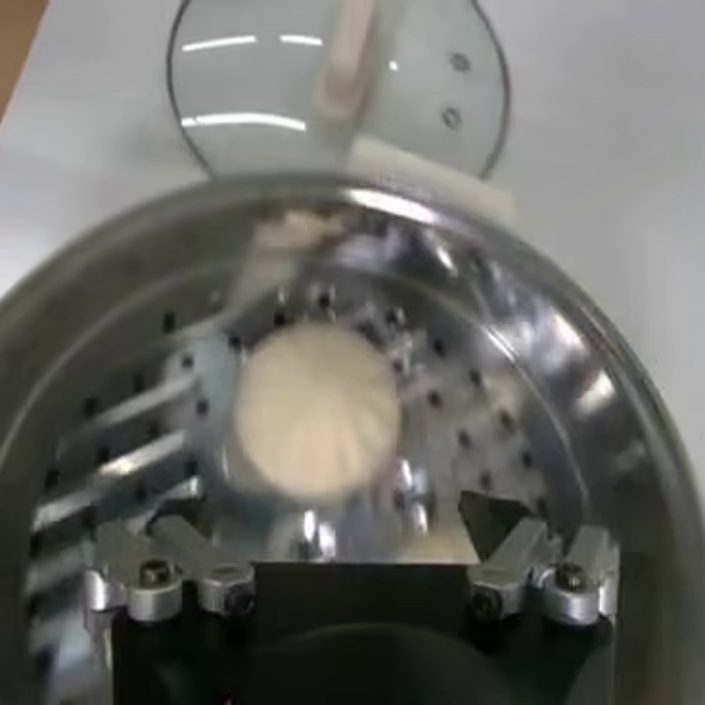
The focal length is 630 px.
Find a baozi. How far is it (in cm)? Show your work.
Pixel: (315, 407)
Edges: (311, 499), (325, 321)
Span in pixels = √((325 - 311)² + (499 - 321)²) = 179 px
True span ≈ 7.9 cm
Depth = focal length · true span / span in pixels = 630 · 7.9 / 179 = 27.8 cm
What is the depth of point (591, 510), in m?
0.269
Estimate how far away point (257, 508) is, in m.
0.293
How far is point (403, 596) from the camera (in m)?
0.154
